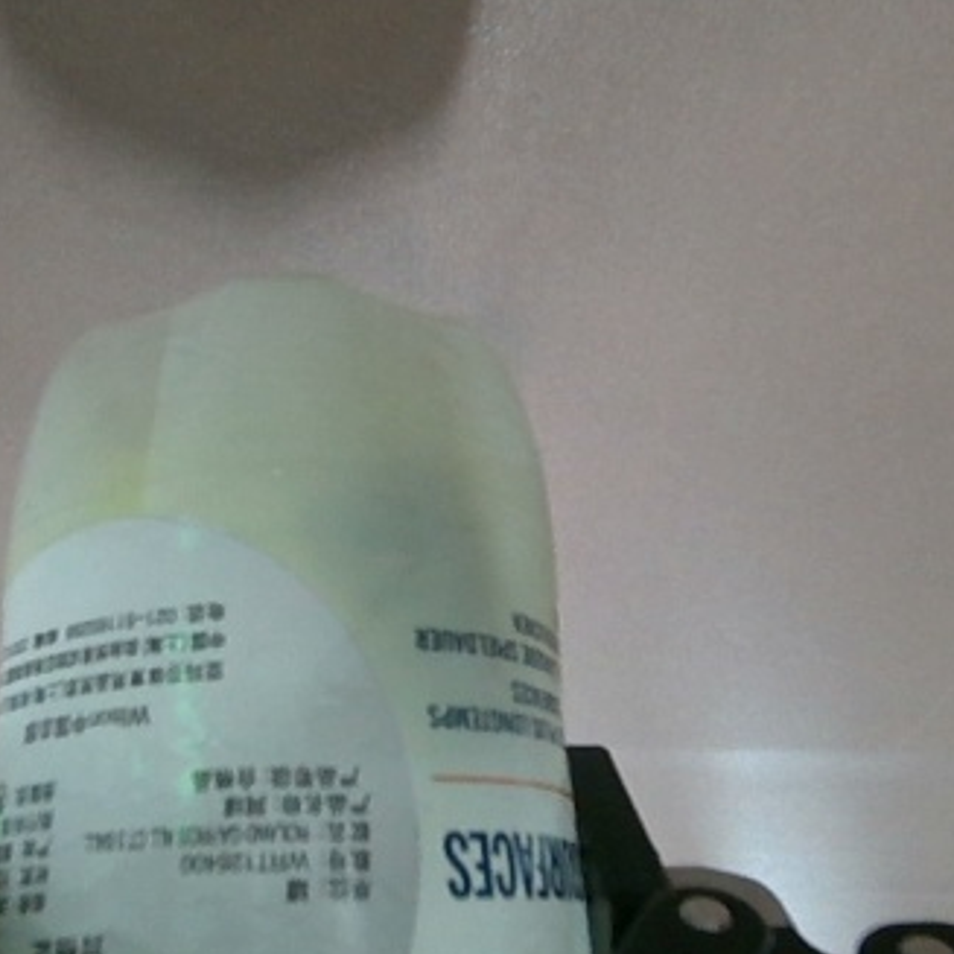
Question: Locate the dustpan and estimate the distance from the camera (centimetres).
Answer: No dustpan visible.

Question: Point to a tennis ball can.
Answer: (x=278, y=710)

